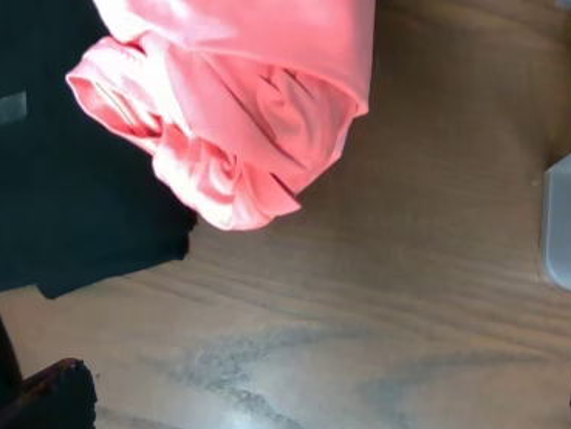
Prompt: distance left right from fingers to the black garment at (51, 211) in millimeters? No need to be exact.
Response: Should be 135 millimeters to the left.

Prompt: Up or down, in the image from the gripper's camera, to point the fingers at the pink cloth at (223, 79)?
Response: In the picture, up.

Prompt: sideways offset the pink cloth vs gripper
Measure in millimeters. No need to be exact.
Response: Best guess: 48 millimeters to the left.

Prompt: How much approach distance remains between the fingertips and the black garment at (51, 211) in millimeters? No need to be exact.
Response: 152 millimeters more.

